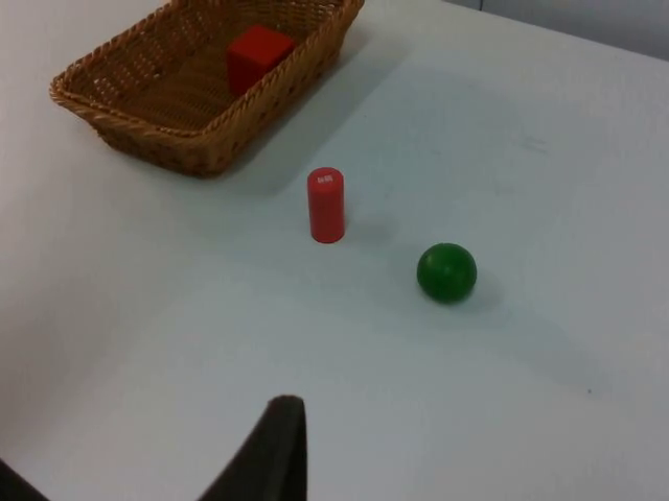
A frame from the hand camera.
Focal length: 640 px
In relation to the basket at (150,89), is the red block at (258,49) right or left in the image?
right
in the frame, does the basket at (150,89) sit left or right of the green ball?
left
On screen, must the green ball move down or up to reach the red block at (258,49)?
up
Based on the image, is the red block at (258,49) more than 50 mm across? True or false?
true
